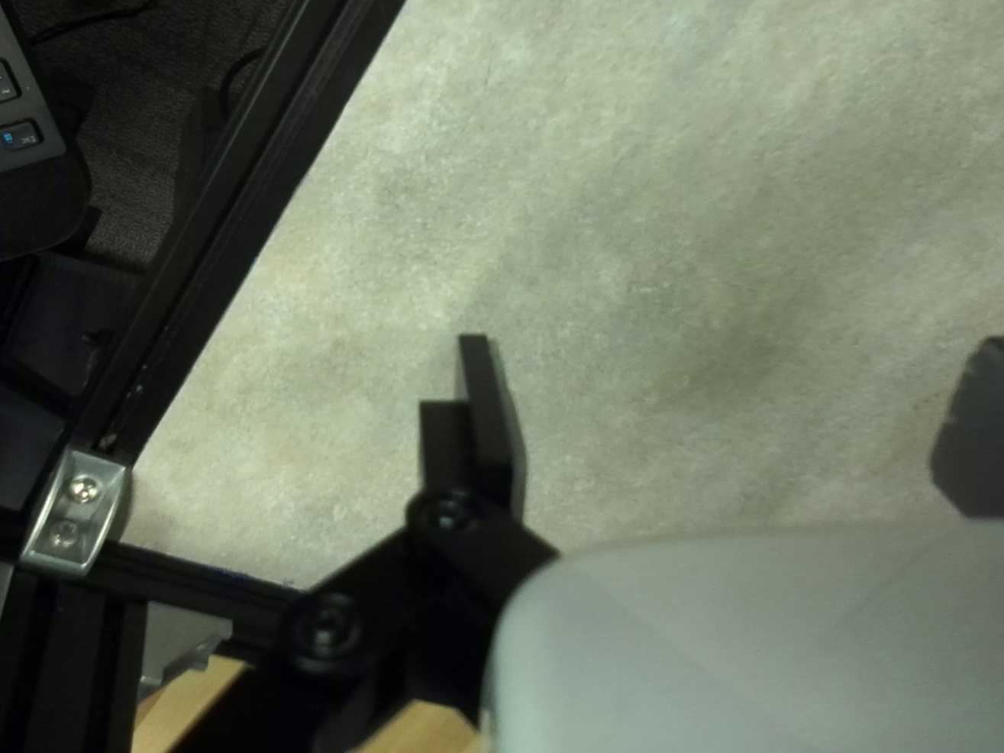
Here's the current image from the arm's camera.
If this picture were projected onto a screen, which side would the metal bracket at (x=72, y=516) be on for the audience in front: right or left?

left

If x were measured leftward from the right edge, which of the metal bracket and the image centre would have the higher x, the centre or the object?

the object

